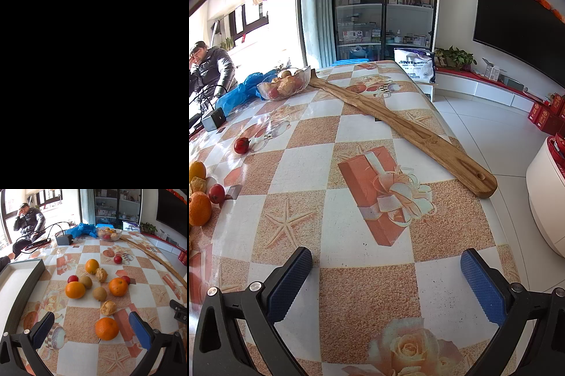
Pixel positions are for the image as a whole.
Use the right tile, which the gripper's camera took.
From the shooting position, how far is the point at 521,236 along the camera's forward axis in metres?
0.652

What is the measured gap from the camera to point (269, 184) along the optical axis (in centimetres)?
15.6

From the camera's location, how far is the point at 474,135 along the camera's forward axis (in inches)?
45.73

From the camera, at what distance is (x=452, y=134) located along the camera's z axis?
20.0 cm

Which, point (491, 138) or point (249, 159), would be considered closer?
point (249, 159)

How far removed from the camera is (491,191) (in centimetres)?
12.6

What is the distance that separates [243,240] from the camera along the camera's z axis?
118 mm

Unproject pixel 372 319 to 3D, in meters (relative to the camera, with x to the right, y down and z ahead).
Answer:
(-0.003, 0.078, 0.086)

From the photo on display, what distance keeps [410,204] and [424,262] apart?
0.153 ft

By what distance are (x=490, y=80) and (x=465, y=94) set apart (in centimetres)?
42.0

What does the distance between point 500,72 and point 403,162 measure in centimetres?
237.3

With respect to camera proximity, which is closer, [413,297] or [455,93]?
[413,297]

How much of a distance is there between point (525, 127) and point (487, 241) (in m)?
2.164

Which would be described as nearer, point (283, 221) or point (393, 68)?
point (283, 221)

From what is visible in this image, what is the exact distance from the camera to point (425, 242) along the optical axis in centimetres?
11.6

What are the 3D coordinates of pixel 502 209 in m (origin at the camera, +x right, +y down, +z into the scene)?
(0.651, 0.103, 0.758)

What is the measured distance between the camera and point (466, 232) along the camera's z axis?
11.6 cm

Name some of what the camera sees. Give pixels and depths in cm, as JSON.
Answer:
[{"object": "long wooden paddle", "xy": [400, 124], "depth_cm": 19.0}]
